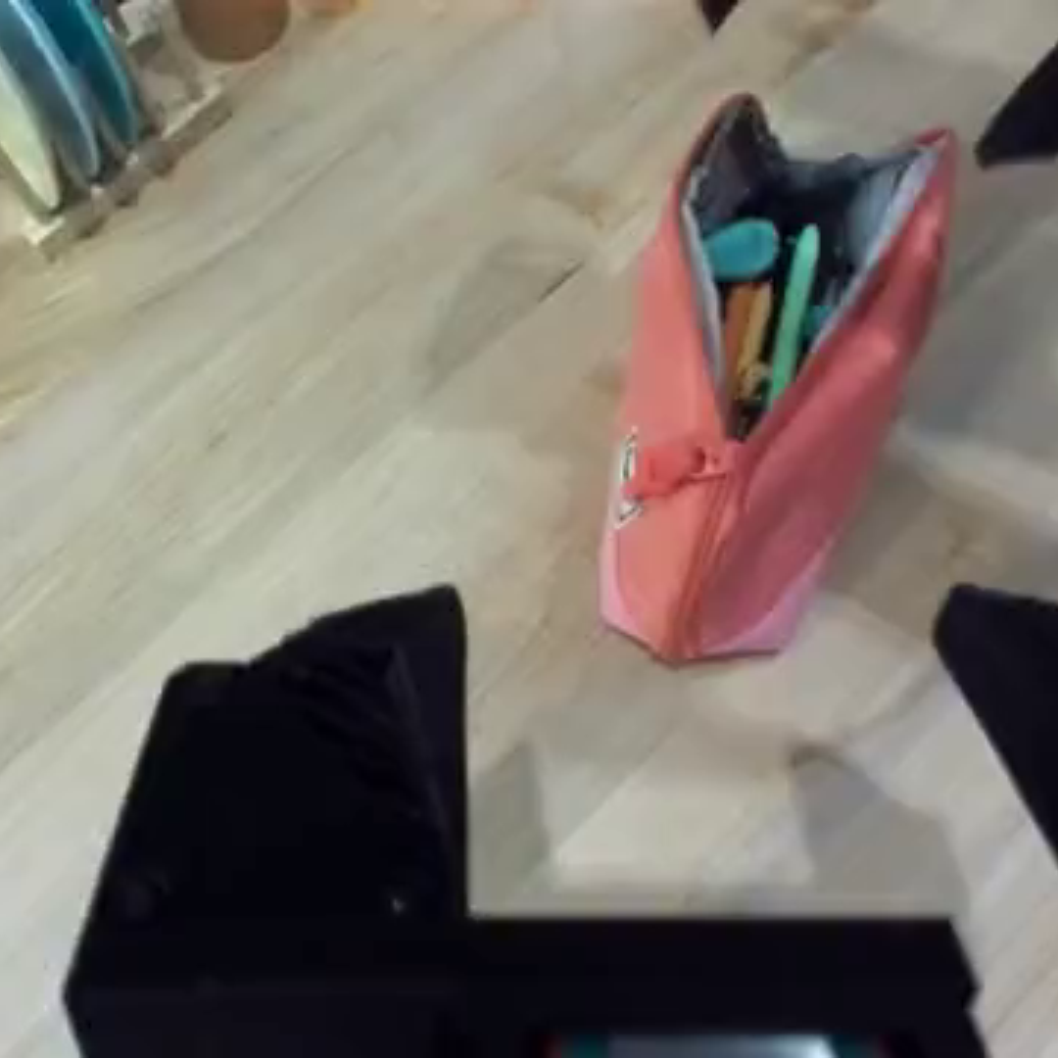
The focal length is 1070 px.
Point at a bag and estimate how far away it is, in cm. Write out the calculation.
Location: (777, 415)
Edges: (631, 364), (894, 412)
Size in the image = √((894 − 631)² + (412 − 364)²) = 267 px
Actual size ≈ 10.0 cm
Distance from the camera = focal length × actual size / size in the image = 1070 × 10.0 / 267 = 40.1 cm
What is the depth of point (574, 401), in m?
0.481
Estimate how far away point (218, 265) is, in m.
0.531
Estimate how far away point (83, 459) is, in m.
0.499
